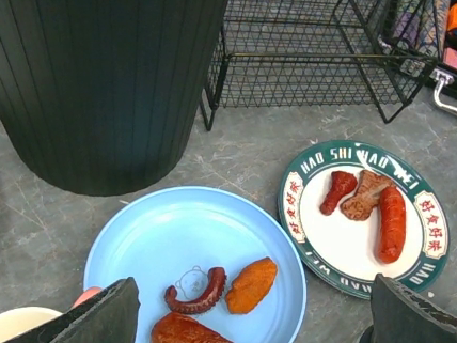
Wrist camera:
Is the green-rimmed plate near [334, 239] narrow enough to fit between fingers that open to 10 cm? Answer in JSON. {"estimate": false}
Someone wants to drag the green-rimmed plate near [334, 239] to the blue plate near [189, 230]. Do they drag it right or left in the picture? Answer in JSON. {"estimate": "left"}
